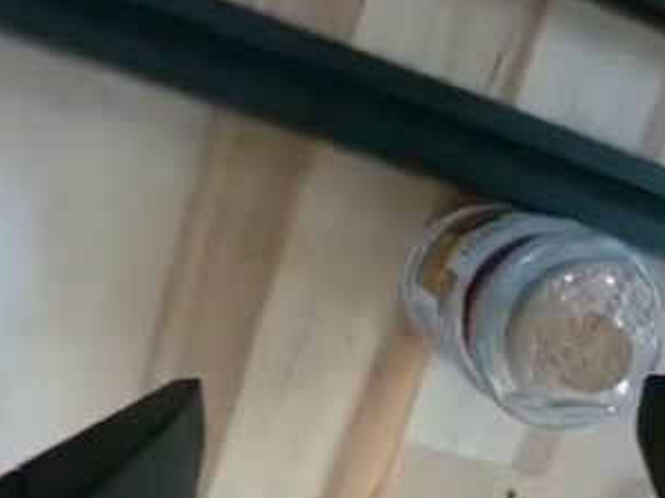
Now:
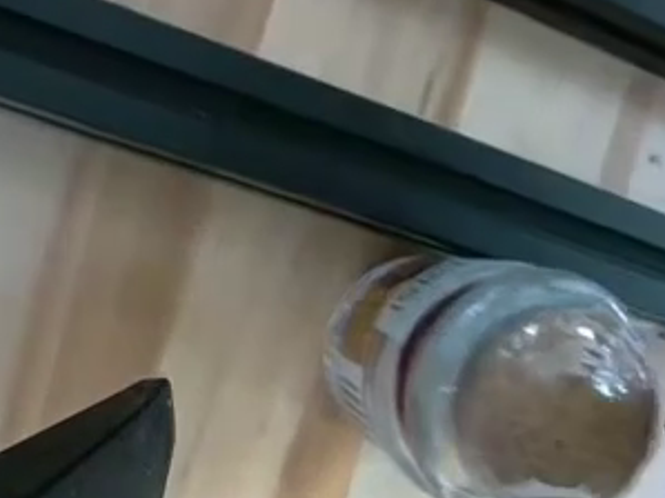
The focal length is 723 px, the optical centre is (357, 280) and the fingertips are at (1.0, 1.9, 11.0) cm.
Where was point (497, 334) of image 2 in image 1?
[542, 279]
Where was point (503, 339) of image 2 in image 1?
[547, 283]
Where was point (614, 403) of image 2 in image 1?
[628, 334]
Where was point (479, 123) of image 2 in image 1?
[539, 91]
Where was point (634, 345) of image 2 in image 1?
[649, 291]
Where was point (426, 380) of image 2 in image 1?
[486, 310]
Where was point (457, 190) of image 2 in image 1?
[517, 155]
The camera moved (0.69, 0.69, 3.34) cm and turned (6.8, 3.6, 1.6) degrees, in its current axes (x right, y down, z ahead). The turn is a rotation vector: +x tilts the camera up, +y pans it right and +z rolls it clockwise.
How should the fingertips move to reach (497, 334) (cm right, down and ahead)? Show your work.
Match in image 1: (542, 279)
Lens distortion: small
With the camera's turn undone = (542, 279) rotated by (-6.8, -3.6, -1.6) degrees = (496, 360)
Disparity in y = 360 - 334 = 26 px
Pixels from centre = 360 - 280 = 80 px
Depth = (focal length · move down - pixels from centre · move ahead) / disparity = (723 · 0.69 - 80 · 3.34) / 26 = (498.87 - 267.2) / 26 = 231.67 / 26 = 8.9 cm
Right of the camera = (x - centre x) · depth / focal length = (497 - 357) · 8.9 / 723 = 1.7 cm
Down from the camera = (y - centre y) · depth / focal length = (334 - 280) · 8.9 / 723 = 0.7 cm
From the fingertips = (right, down, depth) - fingertips = (1.7, 0.7, 8.9) - (1.0, 1.9, 11.0) = (0.7, -1.2, -2.1) cm
Would the fingertips close on that exact spot? no
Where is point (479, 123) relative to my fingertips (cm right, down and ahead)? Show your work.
Match in image 1: (539, 91)
Lens distortion: small
With the camera's turn undone = (539, 91) rotated by (-6.8, -3.6, -1.6) degrees = (484, 178)
Disparity in y = 178 - 123 = 55 px
Pixels from centre = 178 - 280 = -102 px
Depth = (focal length · move down - pixels from centre · move ahead) / disparity = (723 · 0.69 - (-102) · 3.34) / 55 = (498.87 - (-340.68)) / 55 = 839.55 / 55 = 15.3 cm
Right of the camera = (x - centre x) · depth / focal length = (479 - 357) · 15.3 / 723 = 2.6 cm
Down from the camera = (y - centre y) · depth / focal length = (123 - 280) · 15.3 / 723 = -3.3 cm
From the fingertips = (right, down, depth) - fingertips = (2.6, -3.3, 15.3) - (1.0, 1.9, 11.0) = (1.6, -5.2, 4.3) cm
Would the fingertips close on that exact spot? no
